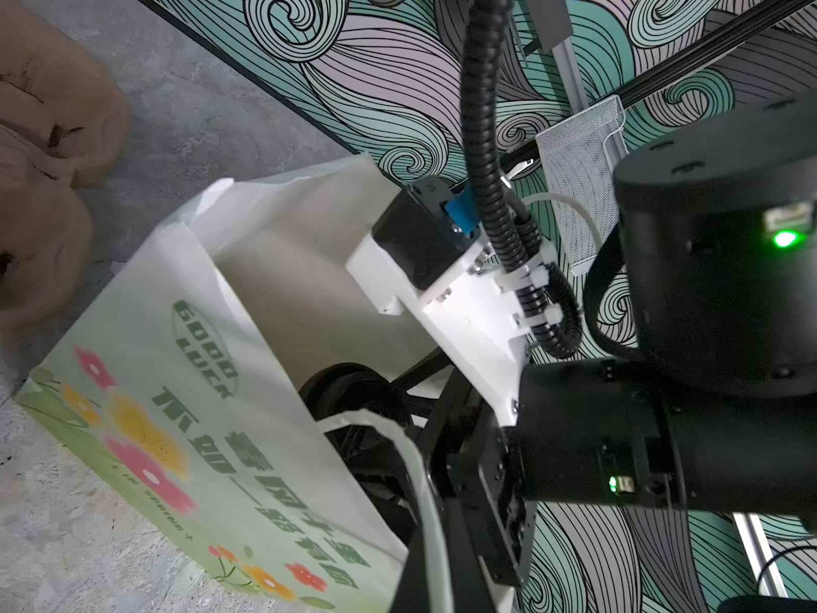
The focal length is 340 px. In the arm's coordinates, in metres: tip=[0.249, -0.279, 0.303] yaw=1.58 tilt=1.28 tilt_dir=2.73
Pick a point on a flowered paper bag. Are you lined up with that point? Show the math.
Flowered paper bag: at (164, 388)
Spot straight below the gripper: (85, 549)
Error right in the picture ≈ -0.047 m, after correcting for the viewing angle (in raw pixels, the point is right of the landing spot)
Error up in the picture ≈ 0.042 m
Picture right, in the arm's axes = (cos(yaw), sin(yaw)) = (cos(1.58), sin(1.58)) = (-0.009, 1.000)
Picture up, in the arm's axes = (-sin(yaw), cos(yaw)) = (-1.000, -0.009)
Move = error right × picture right + error up × picture up = -0.047 × (-0.009, 1.000) + 0.042 × (-1.000, -0.009) = (-0.042, -0.047) m
New position = tip + move = (0.249, -0.279) + (-0.042, -0.047) = (0.207, -0.326) m
Distance to move = √((-0.042)² + (-0.047)²) = 0.063 m
Lined up (within 0.02 m)? 0.063 ≥ 0.02, so no
